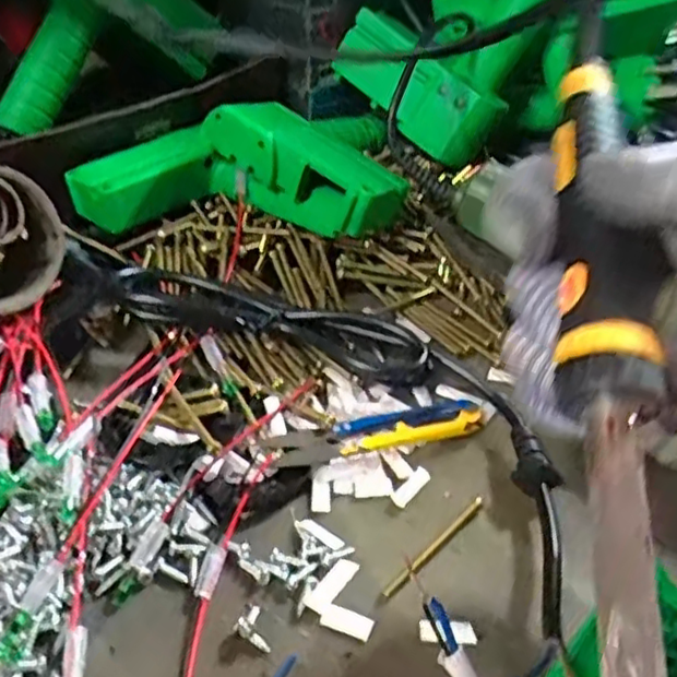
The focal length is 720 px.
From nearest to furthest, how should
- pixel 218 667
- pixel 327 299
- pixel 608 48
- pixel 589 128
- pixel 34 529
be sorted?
pixel 589 128 < pixel 218 667 < pixel 34 529 < pixel 327 299 < pixel 608 48

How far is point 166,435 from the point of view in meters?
0.30

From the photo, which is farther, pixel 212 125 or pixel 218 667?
pixel 212 125

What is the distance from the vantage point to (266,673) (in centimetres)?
24.2

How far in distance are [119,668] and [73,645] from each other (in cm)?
1.7

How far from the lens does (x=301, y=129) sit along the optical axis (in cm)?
41.0

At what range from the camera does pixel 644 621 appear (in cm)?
14.1

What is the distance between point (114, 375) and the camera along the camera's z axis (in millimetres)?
342

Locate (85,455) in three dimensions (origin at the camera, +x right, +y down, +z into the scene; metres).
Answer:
(-0.100, 0.047, 0.285)

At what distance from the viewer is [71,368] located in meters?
0.34

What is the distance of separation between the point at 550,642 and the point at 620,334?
0.336 feet

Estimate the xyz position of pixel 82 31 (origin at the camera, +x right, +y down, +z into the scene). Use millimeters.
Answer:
(-167, -201, 470)

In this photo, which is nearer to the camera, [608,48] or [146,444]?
[146,444]

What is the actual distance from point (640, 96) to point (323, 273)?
0.804ft

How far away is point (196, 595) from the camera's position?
0.26 metres

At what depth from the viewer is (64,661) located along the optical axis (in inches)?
9.29

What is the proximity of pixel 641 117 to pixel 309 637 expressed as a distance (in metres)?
0.40

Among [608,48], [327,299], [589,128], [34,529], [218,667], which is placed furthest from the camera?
[608,48]

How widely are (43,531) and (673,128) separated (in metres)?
0.43

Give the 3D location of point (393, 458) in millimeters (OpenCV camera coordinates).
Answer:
(24, 52, 309)

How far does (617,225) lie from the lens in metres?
0.19

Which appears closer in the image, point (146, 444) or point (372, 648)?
point (372, 648)

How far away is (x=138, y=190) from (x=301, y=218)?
0.304ft
